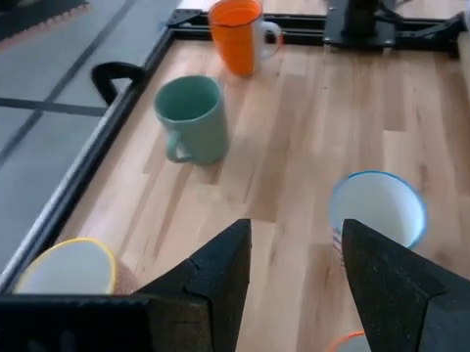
- To hide the blue-rimmed mug seen at 375,198, which half of the photo should you cover, the right or left?
= right
- Taking the blue-rimmed mug seen at 375,198 as zero, is the gripper's sideways error toward the camera's left or right?
= left
